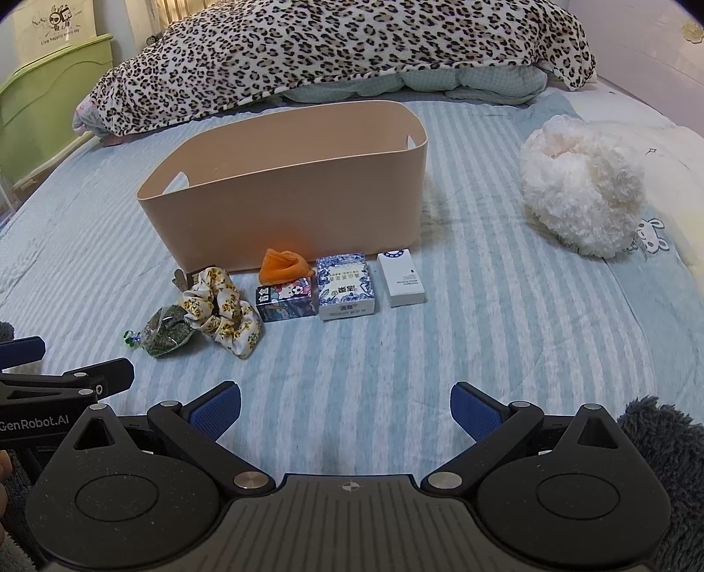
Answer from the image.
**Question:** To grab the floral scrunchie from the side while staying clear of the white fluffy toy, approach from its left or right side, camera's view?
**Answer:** left

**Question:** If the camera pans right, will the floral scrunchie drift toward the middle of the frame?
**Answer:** no

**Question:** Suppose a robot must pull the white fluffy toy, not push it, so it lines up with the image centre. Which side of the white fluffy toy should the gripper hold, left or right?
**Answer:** left

